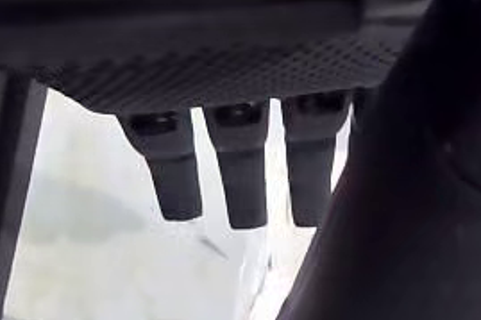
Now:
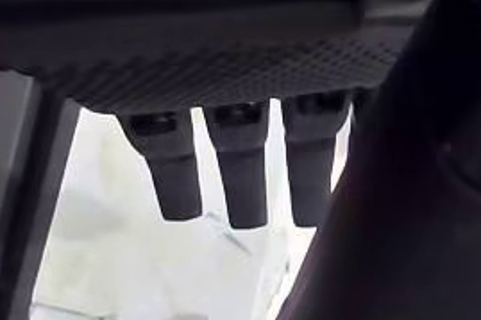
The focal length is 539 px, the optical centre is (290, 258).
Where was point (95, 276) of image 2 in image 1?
[68, 286]
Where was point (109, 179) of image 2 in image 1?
[78, 185]
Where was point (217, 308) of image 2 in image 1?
[195, 315]
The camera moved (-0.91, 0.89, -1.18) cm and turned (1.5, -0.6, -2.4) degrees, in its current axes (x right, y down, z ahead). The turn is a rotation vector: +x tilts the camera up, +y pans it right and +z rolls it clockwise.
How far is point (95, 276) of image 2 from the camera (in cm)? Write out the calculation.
Same point in image 1: (68, 286)
Lens distortion: small
With the camera's turn undone = (68, 286) rotated by (-1.5, 0.6, 2.4) degrees = (73, 291)
Shift in x = 73 - 95 = -22 px
Pixels from centre = 73 - 290 = -217 px
Depth = (focal length * move right - pixels from centre * move ahead) / shift = (539 * (-0.91) - (-217) * (-1.18)) / (-22) = (-490.49 - 256.06) / (-22) = -746.55 / (-22) = 33.9 cm
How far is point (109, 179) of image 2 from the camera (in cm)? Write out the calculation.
Same point in image 1: (78, 185)
Lens distortion: small
With the camera's turn undone = (78, 185) rotated by (-1.5, 0.6, 2.4) degrees = (88, 191)
Shift in x = 88 - 109 = -21 px
Pixels from centre = 88 - 290 = -202 px
Depth = (focal length * move right - pixels from centre * move ahead) / shift = (539 * (-0.91) - (-202) * (-1.18)) / (-21) = (-490.49 - 238.36) / (-21) = -728.85 / (-21) = 34.7 cm
